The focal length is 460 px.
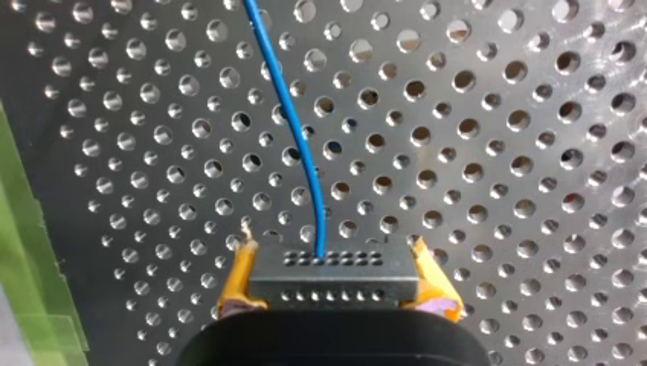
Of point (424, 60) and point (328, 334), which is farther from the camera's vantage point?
point (424, 60)

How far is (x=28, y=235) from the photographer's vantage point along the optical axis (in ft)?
0.837

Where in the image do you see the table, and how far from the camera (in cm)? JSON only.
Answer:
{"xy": [496, 153], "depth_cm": 20.2}

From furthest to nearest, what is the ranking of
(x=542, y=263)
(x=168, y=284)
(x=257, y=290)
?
(x=168, y=284)
(x=542, y=263)
(x=257, y=290)

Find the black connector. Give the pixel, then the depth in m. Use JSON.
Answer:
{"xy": [333, 278], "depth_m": 0.110}

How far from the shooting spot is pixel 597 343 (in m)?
0.225

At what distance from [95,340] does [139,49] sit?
17.3cm

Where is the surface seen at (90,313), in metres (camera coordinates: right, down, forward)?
(-0.136, 0.068, 0.267)

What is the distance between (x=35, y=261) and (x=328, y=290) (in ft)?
0.729

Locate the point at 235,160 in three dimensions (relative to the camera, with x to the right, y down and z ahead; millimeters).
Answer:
(-43, -17, 221)

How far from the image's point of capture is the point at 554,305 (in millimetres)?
223

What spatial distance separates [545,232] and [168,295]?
19.5cm

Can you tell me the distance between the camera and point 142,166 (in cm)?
23.0

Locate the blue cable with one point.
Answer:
(304, 144)

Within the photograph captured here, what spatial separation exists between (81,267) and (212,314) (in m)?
0.078

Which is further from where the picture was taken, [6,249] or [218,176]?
[6,249]

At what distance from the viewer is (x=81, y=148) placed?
231 millimetres

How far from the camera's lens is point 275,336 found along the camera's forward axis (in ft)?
0.263

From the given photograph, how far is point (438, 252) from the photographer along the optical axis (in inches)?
8.92

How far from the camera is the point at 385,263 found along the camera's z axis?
0.380ft
